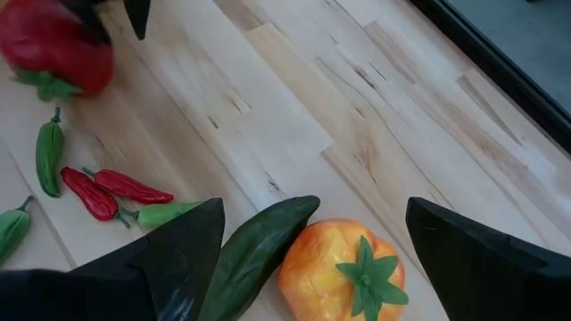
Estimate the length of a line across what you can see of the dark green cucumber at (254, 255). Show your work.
True size ≈ 3.8 cm
Edges: (229, 239), (274, 269)
Apparent size = √((274 - 229)² + (269 - 239)²) = 54 px
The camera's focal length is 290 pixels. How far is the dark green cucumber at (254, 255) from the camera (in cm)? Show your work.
Depth = focal length × true size / apparent size = 290 × 3.8 / 54 = 20.4 cm
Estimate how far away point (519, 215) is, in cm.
28.6
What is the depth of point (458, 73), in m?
0.344
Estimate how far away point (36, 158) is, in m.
0.208
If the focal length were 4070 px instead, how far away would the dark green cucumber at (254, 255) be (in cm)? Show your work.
Depth = focal length × true size / apparent size = 4070 × 3.8 / 54 = 286.4 cm
